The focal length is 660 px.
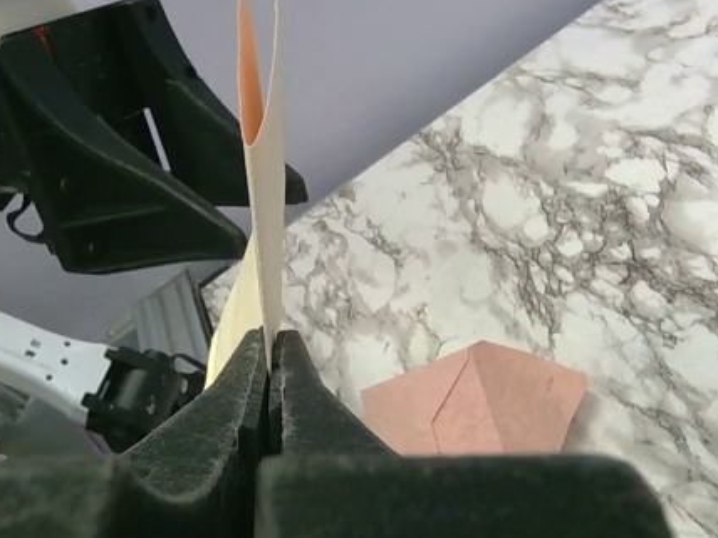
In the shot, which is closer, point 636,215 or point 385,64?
point 636,215

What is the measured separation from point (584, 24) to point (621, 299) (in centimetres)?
42.0

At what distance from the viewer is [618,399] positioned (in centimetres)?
51.4

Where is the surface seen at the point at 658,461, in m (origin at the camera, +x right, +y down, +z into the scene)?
(0.207, 0.134, 0.473)

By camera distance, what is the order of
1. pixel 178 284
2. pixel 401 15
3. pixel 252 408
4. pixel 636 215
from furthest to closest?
pixel 178 284 > pixel 401 15 > pixel 636 215 > pixel 252 408

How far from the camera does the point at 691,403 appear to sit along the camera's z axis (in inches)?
19.25

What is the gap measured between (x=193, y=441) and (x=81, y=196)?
0.205 m

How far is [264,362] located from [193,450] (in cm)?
3.9

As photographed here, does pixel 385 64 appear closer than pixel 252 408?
No

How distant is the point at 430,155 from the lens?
80.3 cm

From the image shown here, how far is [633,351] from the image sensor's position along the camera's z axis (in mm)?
533

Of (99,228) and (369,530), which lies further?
(99,228)

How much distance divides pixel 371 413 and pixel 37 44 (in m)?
0.445

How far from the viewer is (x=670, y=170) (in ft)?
2.055

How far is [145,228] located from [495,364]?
1.289 ft

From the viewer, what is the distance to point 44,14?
26.9 cm

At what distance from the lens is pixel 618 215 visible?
2.034 feet

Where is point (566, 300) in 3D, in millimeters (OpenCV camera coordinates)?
(179, 28, 589)

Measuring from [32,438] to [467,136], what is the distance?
663 mm

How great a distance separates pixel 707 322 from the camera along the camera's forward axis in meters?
0.520

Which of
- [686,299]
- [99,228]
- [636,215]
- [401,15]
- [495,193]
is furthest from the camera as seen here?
[401,15]

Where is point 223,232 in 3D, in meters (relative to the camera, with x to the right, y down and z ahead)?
(-0.052, -0.014, 0.250)

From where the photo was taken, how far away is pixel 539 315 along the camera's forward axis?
59.2cm
